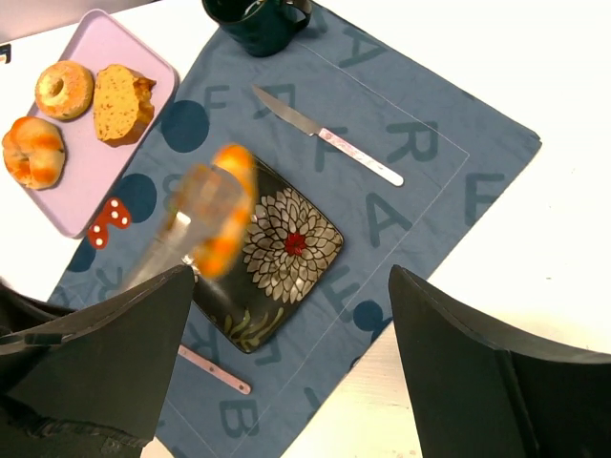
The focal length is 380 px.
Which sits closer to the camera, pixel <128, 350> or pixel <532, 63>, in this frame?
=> Pixel <128, 350>.
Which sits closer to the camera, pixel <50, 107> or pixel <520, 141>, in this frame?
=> Pixel <520, 141>.
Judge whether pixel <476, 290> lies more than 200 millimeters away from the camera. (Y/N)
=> Y.
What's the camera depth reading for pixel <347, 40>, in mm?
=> 443 millimeters.
